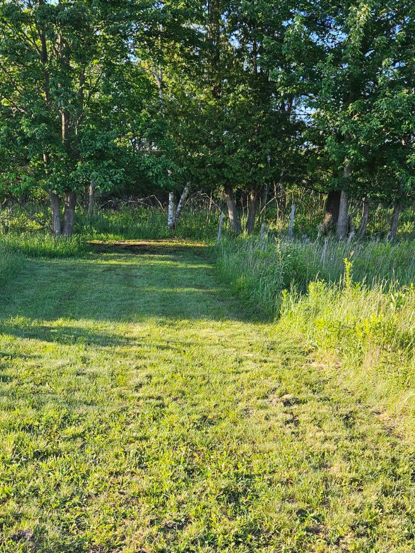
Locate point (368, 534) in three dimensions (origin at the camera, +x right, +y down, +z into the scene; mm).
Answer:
(957, 1551, 2712)

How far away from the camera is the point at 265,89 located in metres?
17.8

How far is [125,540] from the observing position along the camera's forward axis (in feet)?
8.00

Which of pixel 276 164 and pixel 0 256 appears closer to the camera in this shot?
pixel 0 256

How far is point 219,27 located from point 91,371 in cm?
1702

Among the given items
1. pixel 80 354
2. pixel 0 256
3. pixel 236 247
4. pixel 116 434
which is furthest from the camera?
pixel 236 247

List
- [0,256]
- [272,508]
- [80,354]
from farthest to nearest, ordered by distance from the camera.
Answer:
[0,256] → [80,354] → [272,508]

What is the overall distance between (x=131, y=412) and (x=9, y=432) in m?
1.04

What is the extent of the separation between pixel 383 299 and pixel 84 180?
34.4 ft

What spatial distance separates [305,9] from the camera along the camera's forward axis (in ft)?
51.3

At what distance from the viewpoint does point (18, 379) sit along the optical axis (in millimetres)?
4405

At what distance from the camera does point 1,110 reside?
13.5 metres

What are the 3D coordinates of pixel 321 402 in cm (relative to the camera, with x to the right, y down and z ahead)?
(108, 123, 446)

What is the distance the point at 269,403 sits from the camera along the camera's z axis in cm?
437

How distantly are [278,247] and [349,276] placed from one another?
2.70 metres

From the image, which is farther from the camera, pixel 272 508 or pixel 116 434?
pixel 116 434

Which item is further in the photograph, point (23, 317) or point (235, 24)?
point (235, 24)

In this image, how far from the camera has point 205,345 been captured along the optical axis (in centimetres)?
591

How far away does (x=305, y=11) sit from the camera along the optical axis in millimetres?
15696

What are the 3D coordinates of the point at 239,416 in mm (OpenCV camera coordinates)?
(272, 1263, 4031)

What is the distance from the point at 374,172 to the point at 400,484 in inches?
570

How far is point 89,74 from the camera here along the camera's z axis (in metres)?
15.8

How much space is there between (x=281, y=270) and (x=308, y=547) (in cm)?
603
